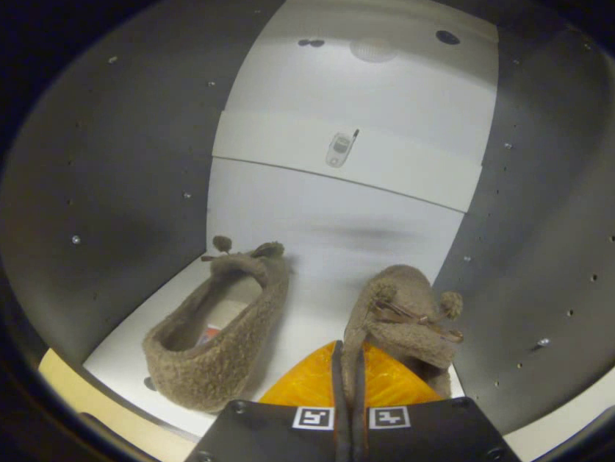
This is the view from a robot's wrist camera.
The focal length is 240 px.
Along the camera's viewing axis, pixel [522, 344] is 10 cm out.
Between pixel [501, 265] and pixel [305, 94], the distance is 30 cm.
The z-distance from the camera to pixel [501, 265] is 16 cm.
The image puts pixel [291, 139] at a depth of 27 cm.
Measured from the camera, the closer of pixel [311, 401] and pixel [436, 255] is pixel [311, 401].
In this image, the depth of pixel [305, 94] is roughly 25 cm.
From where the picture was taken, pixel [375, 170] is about 26 cm away.
